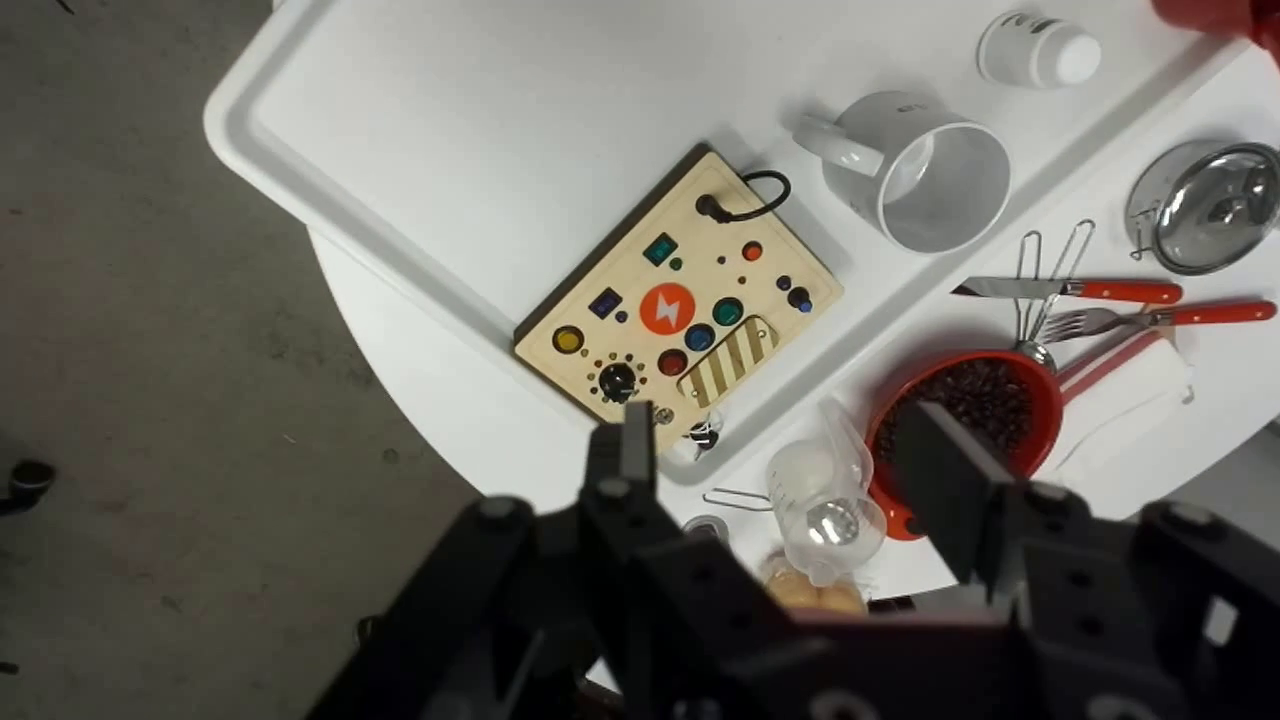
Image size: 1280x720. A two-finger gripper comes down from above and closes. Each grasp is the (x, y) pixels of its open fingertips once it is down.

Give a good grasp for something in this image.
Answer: [[855, 220], [979, 115]]

